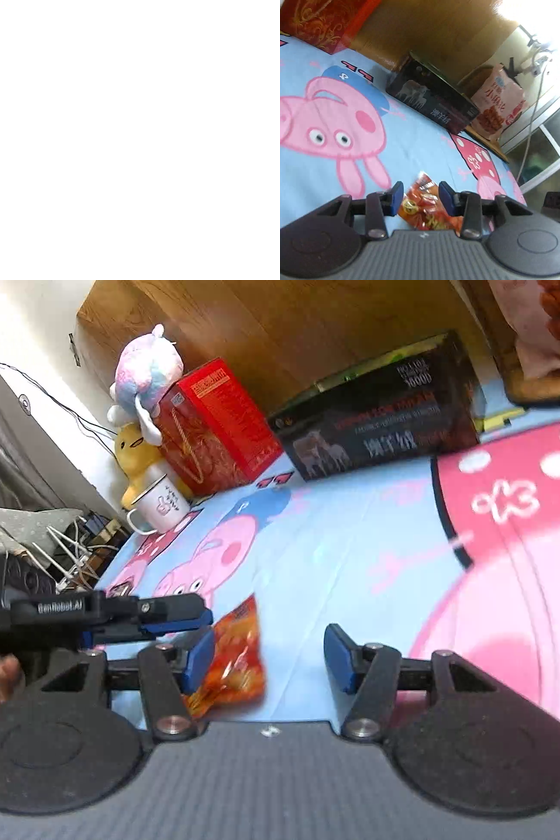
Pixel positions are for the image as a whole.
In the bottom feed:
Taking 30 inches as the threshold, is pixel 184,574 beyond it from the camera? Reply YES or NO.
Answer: NO
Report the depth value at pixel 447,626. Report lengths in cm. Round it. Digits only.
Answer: 13
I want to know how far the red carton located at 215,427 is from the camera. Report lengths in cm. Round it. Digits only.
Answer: 44
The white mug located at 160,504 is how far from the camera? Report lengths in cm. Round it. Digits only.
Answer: 55
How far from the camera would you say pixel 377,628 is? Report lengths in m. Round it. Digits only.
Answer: 0.15
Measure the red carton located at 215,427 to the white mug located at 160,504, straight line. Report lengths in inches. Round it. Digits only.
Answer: 7
